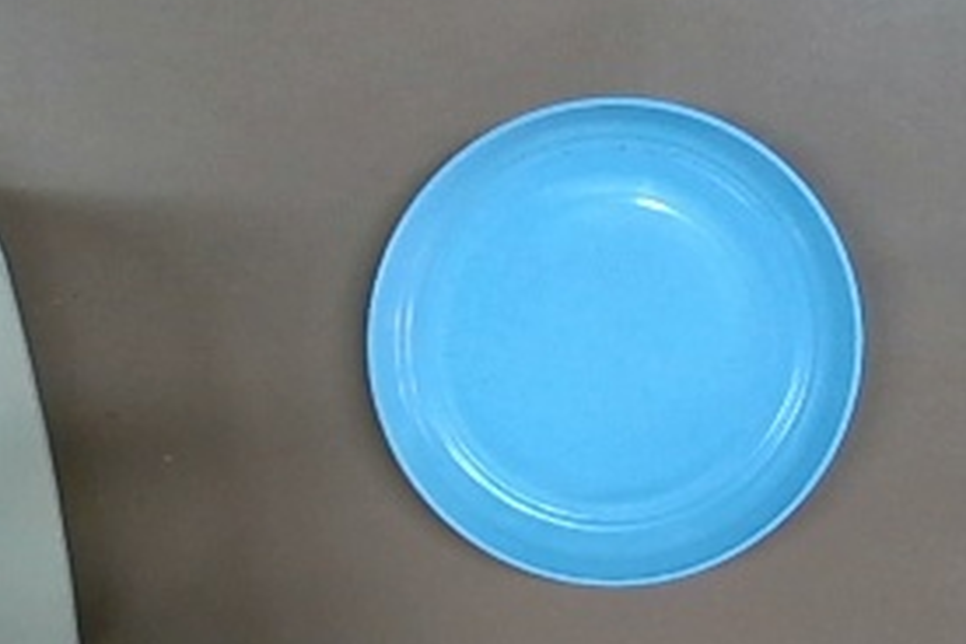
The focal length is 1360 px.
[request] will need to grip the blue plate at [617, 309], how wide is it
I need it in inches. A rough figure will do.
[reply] 8 in, roughly.
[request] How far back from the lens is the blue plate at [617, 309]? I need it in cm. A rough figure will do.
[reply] 56 cm from the camera.
